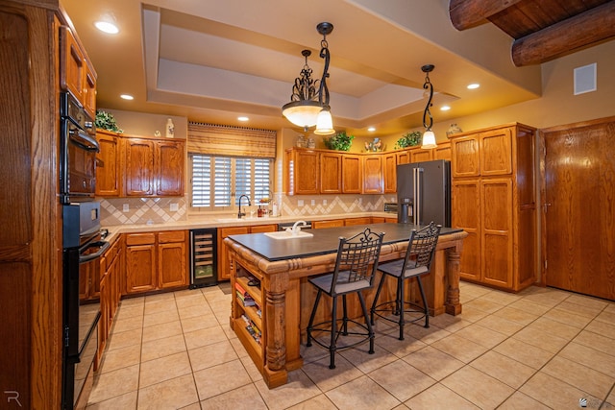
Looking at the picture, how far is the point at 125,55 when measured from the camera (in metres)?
2.59

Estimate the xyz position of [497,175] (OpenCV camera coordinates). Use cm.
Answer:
(258, -40, 385)

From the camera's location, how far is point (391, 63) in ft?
9.52

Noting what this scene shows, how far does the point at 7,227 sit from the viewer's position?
125 cm

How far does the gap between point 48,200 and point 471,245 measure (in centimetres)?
462

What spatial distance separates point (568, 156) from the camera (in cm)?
379

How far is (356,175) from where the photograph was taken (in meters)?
5.82

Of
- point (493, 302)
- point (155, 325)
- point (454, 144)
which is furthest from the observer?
point (454, 144)

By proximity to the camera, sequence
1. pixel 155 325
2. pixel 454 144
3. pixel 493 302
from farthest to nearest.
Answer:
pixel 454 144
pixel 493 302
pixel 155 325

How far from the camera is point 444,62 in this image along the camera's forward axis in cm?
288

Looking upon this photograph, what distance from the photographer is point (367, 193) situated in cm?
597

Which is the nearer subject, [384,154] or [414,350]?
[414,350]

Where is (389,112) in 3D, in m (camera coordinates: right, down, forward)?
(1.39, -1.56, 4.79)

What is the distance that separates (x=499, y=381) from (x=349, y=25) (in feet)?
9.47

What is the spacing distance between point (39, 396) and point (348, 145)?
17.2 ft

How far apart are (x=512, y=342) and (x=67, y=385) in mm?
3256

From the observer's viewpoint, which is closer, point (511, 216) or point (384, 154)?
point (511, 216)

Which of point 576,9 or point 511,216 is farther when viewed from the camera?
point 511,216

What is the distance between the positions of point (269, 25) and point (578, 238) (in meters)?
4.55

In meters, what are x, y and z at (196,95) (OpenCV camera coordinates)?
(-1.49, -1.47, 3.79)

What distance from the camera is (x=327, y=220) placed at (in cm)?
516

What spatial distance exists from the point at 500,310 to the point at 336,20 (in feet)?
11.3

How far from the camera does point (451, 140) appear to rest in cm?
437
